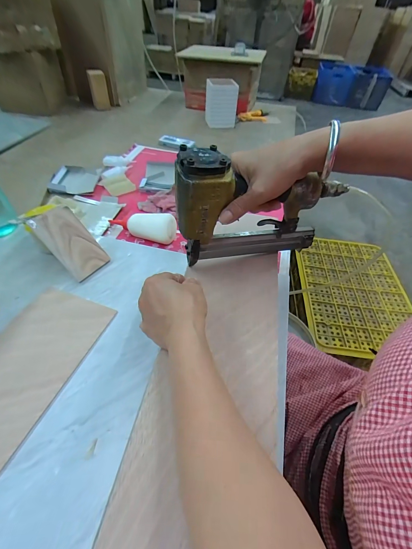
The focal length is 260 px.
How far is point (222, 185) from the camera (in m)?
0.342
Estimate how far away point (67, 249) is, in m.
0.473
